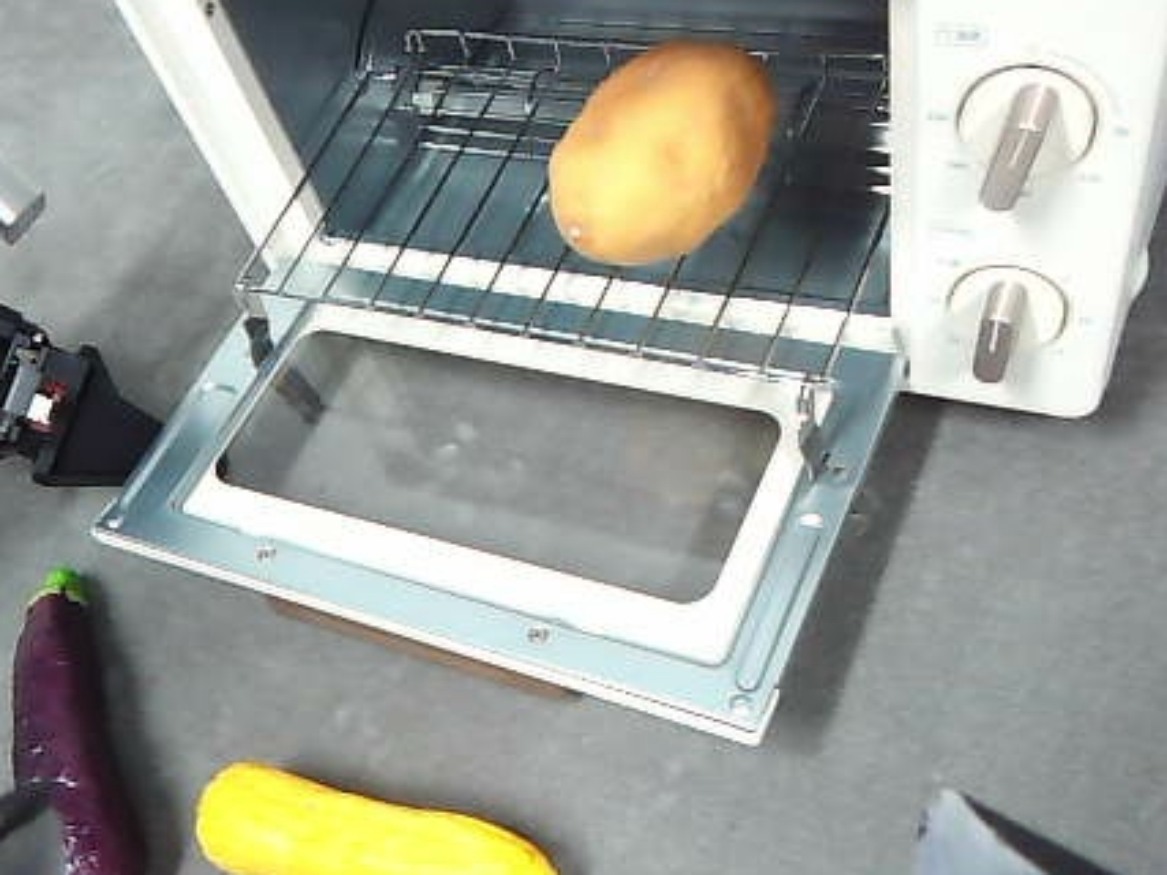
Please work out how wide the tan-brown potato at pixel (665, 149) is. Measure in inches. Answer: 2.5 in.
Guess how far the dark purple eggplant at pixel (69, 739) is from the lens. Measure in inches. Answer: 18.4 in.
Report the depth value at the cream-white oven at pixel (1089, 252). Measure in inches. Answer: 14.8 in.
